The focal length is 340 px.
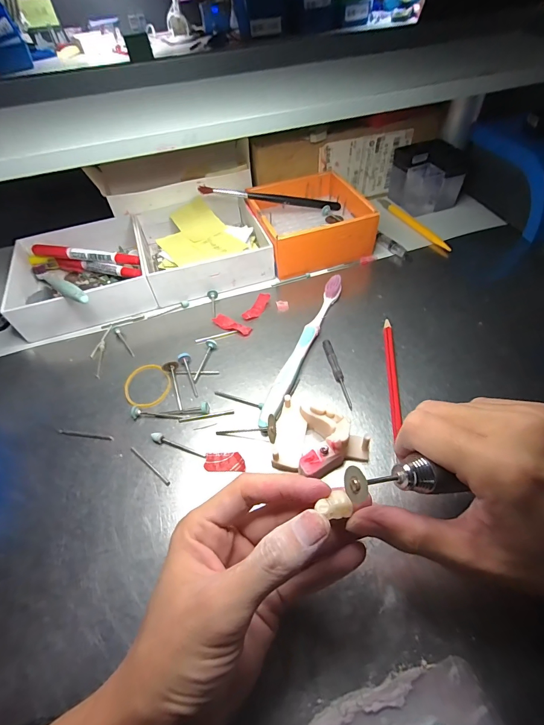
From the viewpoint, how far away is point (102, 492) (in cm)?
24.0

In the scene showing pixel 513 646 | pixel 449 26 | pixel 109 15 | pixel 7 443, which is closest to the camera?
pixel 513 646

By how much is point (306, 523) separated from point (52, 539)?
183mm

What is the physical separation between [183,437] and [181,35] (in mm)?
1798

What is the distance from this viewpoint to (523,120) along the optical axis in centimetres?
39.1

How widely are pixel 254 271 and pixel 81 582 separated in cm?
30.0

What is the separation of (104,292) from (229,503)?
25.6 centimetres

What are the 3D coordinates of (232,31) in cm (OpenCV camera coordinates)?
(-15.6, -132.2, 140.1)

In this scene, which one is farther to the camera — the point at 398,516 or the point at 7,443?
the point at 7,443

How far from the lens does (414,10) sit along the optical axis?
1391 mm

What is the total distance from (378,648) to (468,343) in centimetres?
24.4

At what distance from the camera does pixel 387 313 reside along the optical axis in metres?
0.33

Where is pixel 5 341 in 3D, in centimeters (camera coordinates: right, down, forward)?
(-27.4, -2.2, 35.9)

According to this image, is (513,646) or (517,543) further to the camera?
(513,646)

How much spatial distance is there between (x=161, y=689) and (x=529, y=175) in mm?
521

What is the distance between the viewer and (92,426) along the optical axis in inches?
10.82

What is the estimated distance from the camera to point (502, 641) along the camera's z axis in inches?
6.82

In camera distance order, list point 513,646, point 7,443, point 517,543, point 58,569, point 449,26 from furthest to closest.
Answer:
point 449,26 > point 7,443 > point 58,569 > point 513,646 > point 517,543

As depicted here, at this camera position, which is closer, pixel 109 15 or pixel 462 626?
pixel 462 626

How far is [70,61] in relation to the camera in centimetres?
135.6

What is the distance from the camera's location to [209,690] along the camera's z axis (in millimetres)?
124

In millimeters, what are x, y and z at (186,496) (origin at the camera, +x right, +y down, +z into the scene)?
(-58, 92, 231)

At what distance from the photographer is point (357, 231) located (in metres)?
0.37
